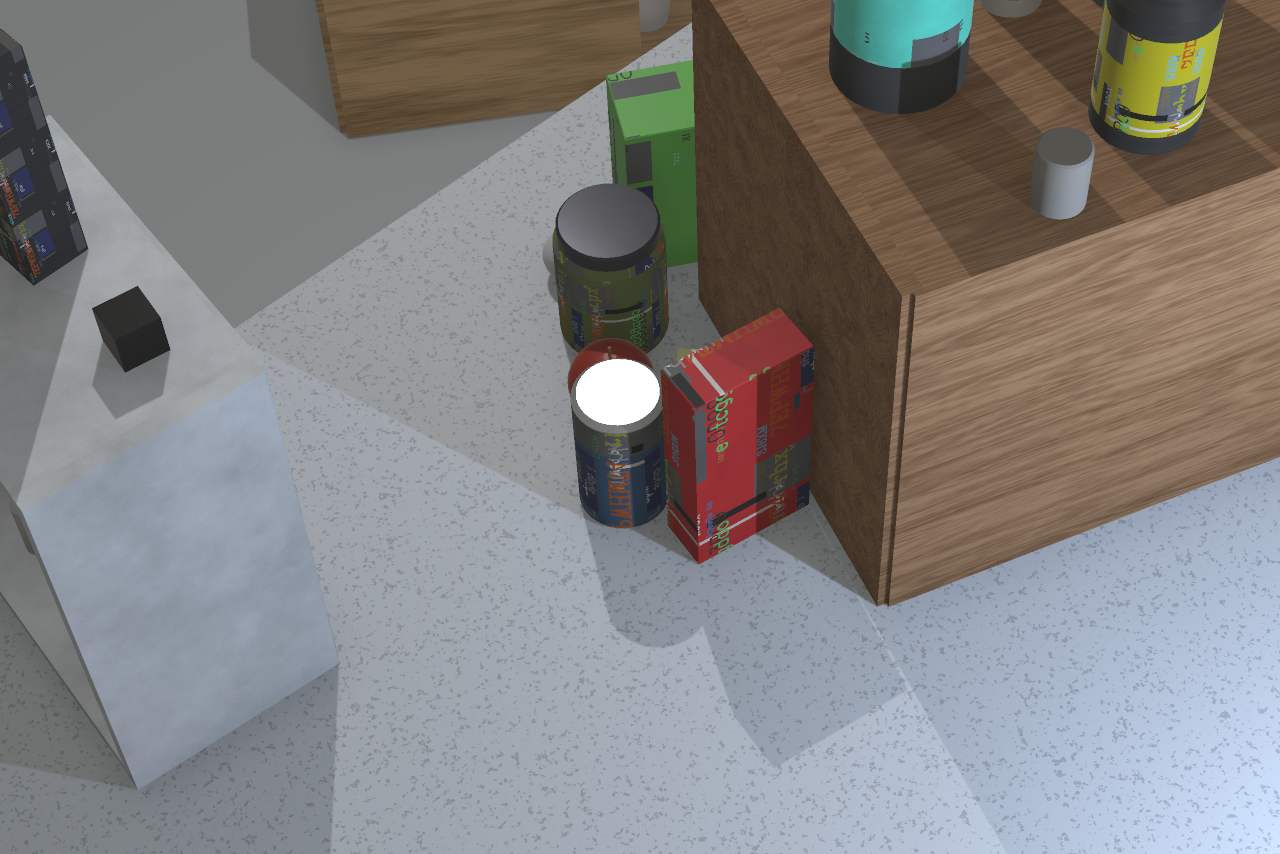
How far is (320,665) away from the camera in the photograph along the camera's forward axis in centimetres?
165.9

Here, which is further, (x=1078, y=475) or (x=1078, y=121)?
(x=1078, y=475)

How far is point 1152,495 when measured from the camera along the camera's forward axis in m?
1.717

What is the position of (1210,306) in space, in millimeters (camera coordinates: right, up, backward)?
(370, 78, -1557)

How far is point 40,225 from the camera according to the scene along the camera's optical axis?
4.704 ft

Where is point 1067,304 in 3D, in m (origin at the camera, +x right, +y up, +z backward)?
(0.265, 0.076, -1.488)

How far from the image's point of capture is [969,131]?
1.496m

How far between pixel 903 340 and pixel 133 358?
1.509 ft

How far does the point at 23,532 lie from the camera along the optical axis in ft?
5.575

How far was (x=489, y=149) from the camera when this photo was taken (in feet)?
9.918

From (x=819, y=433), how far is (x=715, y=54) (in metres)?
0.274

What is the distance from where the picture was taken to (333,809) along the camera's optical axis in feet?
5.258

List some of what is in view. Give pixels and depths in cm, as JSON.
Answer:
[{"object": "block", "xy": [131, 329], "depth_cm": 139.8}, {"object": "box", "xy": [738, 434], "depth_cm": 161.8}]

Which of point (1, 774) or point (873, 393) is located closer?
point (873, 393)

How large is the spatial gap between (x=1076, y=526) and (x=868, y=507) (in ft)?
0.580

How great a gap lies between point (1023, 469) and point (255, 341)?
2.003 feet

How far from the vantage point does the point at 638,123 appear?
1768 millimetres

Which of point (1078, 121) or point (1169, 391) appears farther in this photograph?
point (1169, 391)
